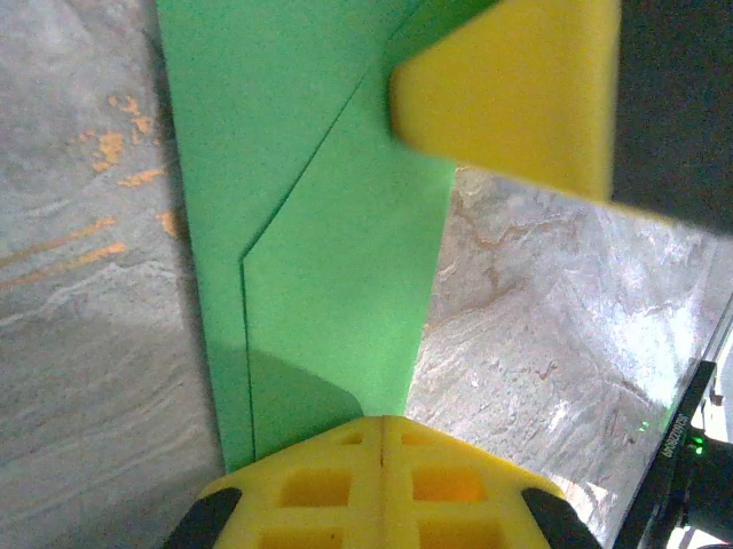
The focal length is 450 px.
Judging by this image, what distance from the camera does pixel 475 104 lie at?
0.235 feet

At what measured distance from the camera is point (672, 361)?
29.0 cm

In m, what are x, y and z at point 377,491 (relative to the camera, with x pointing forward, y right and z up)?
(0.063, 0.001, -0.031)

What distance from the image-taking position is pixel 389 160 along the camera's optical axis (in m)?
0.085

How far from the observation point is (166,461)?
0.218ft

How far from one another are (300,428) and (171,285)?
34 millimetres

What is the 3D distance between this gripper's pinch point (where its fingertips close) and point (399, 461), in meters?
0.023

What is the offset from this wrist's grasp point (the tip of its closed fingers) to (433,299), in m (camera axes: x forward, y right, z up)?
(0.013, 0.013, 0.029)

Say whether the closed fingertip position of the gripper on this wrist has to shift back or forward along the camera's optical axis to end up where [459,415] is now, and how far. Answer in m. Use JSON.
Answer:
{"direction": "forward", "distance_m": 0.028}

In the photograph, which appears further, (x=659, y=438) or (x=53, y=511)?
(x=659, y=438)

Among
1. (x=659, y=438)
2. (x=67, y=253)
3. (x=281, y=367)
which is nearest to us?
(x=67, y=253)

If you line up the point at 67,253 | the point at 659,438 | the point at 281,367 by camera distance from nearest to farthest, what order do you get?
the point at 67,253 < the point at 281,367 < the point at 659,438

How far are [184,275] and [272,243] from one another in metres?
0.013

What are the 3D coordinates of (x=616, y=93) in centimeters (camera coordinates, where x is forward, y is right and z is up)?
(5.9, 3.3, 2.4)

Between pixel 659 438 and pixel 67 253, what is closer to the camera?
pixel 67 253

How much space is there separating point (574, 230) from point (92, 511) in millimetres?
153

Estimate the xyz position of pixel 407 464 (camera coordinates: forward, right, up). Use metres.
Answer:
(0.071, 0.006, -0.030)

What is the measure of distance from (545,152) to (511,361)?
85 mm

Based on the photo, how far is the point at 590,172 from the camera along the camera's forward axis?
6.4 cm

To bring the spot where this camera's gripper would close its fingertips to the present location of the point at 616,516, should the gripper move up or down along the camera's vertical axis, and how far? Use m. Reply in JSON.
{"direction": "down", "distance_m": 0.098}

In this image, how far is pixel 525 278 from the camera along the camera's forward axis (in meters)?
0.136

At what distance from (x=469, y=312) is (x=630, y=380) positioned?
16.1 centimetres

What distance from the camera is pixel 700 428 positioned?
338 millimetres

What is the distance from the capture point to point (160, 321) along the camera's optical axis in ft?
0.208

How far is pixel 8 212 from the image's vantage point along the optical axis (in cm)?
5.0

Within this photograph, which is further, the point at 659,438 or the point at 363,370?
the point at 659,438

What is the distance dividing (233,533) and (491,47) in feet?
0.248
